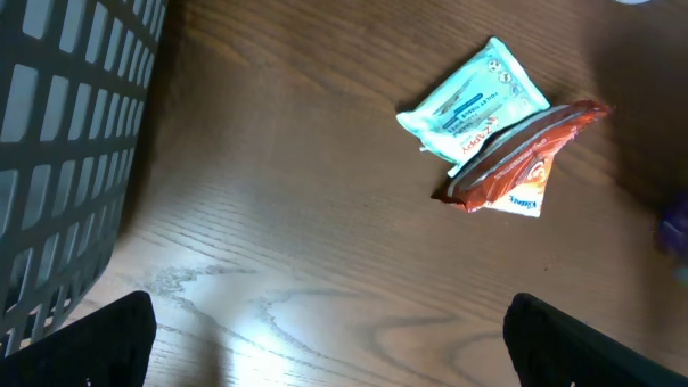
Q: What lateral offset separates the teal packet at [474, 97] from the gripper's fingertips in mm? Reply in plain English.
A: Should be 135 millimeters right.
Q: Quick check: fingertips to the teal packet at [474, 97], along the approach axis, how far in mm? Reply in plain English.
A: About 268 millimeters, forward only.
